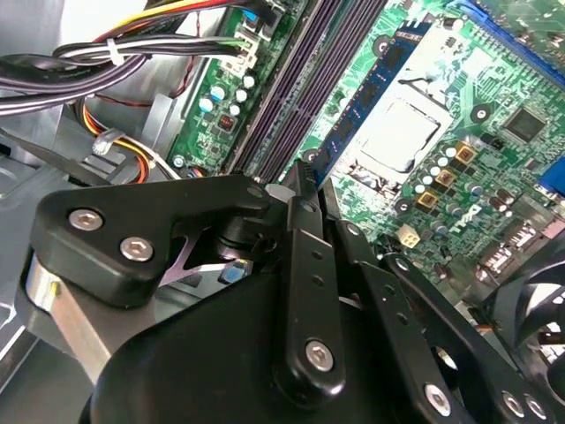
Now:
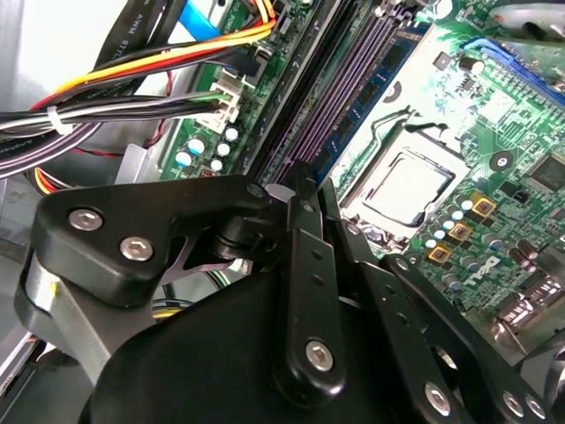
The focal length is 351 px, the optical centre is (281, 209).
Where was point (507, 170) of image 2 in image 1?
[485, 121]
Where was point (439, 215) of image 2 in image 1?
[427, 164]
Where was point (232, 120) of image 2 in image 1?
[250, 67]
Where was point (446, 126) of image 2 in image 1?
[432, 80]
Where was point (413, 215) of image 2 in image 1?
[404, 162]
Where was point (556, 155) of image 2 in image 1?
[528, 108]
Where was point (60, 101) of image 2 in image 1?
[116, 35]
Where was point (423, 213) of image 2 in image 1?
[413, 160]
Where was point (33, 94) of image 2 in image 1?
hidden
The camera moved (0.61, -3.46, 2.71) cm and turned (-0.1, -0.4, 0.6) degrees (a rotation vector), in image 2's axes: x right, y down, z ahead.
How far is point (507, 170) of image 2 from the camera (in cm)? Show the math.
Match in image 1: (485, 121)
Lens distortion: small
Corrected for the turn = (485, 121) rotated by (0.1, 0.4, -0.6) degrees = (487, 118)
Parallax in y = 118 − 170 = -52 px
Pixels from centre = 118 − 209 = -91 px
Depth = (focal length × move down − pixels from centre × move ahead) ÷ parallax = (351 × (-3.46) − (-91) × 2.71) ÷ (-52) = (-1214.46 − (-246.61)) ÷ (-52) = -967.85 ÷ (-52) = 18.6 cm
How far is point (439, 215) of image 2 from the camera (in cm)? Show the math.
Match in image 1: (427, 164)
Lens distortion: small
Corrected for the turn = (427, 164) rotated by (0.1, 0.4, -0.6) degrees = (429, 162)
Parallax in y = 162 − 215 = -53 px
Pixels from centre = 162 − 209 = -47 px
Depth = (focal length × move down − pixels from centre × move ahead) ÷ parallax = (351 × (-3.46) − (-47) × 2.71) ÷ (-53) = (-1214.46 − (-127.37)) ÷ (-53) = -1087.09 ÷ (-53) = 20.5 cm
